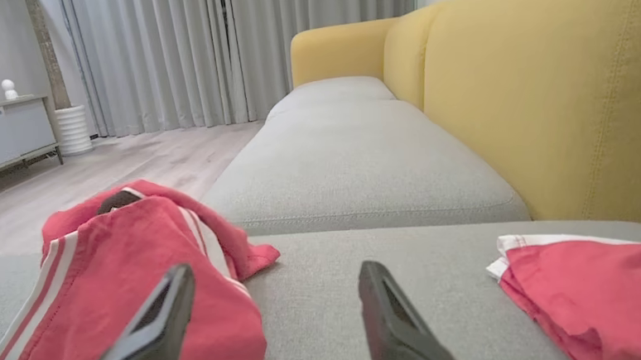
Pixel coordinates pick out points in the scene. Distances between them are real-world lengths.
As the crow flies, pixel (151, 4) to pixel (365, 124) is 3.22 meters.
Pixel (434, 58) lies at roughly 1.45 meters from the camera.
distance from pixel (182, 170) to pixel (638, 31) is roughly 2.18 meters
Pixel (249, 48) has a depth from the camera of 3.70 meters.
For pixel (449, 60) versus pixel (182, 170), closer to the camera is pixel (449, 60).
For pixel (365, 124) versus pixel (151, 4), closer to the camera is pixel (365, 124).
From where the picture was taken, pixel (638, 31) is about 0.53 meters away.
